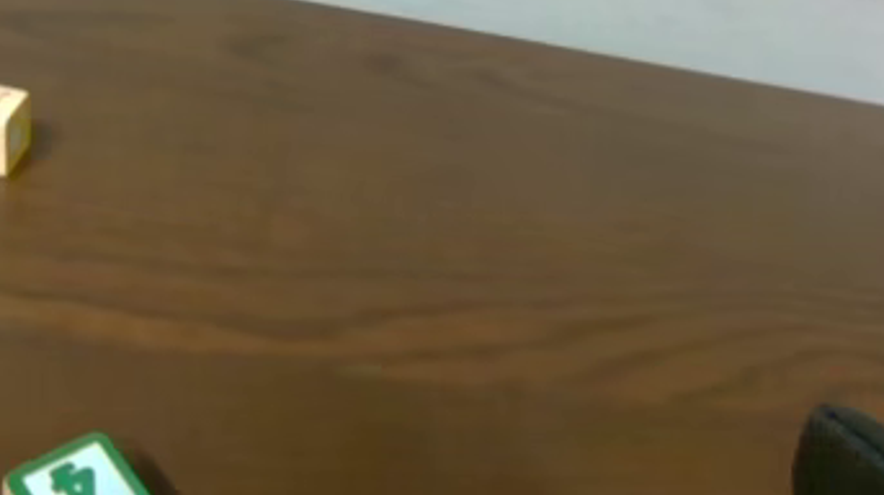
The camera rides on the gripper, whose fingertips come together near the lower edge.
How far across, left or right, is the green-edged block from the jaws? 7.9 cm to the left
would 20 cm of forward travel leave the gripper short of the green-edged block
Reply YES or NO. NO
